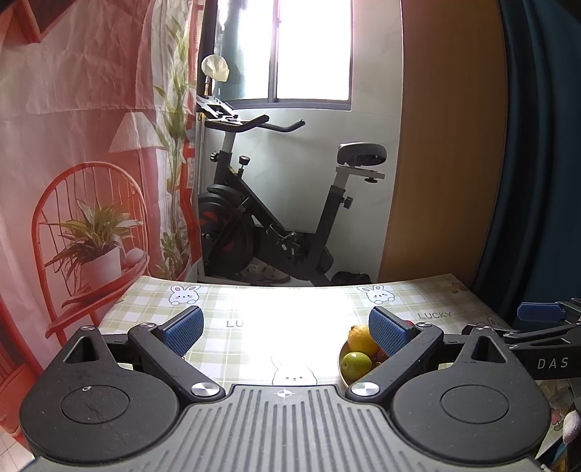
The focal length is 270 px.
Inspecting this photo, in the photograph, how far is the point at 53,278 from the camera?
1.517 ft

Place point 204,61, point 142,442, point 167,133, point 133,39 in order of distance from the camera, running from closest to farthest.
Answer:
point 142,442
point 133,39
point 167,133
point 204,61

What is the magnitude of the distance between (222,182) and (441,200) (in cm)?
101.0

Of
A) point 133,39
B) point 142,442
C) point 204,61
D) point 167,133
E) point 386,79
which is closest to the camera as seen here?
point 142,442

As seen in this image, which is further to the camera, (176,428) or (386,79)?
(386,79)

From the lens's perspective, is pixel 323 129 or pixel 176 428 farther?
pixel 323 129

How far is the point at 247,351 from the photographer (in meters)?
0.443

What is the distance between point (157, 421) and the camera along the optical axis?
45 mm

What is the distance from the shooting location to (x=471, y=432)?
0.120 ft

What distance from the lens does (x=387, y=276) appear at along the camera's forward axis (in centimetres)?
80.1

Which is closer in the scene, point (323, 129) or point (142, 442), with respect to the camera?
point (142, 442)

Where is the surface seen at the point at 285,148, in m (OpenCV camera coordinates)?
(0.003, -0.522, 1.409)

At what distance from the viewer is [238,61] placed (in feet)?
4.767

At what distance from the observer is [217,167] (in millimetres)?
1285

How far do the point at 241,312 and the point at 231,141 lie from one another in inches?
36.97

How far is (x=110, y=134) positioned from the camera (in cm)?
58.5

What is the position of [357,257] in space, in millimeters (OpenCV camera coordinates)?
(425, 74, 1539)

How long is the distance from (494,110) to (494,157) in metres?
0.134

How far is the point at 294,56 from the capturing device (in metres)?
1.339

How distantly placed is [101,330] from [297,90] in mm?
1532

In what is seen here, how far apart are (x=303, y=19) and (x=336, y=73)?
1.449 ft

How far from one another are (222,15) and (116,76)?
55.03 inches

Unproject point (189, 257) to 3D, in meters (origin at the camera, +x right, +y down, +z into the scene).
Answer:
(-0.451, 0.062, 1.233)
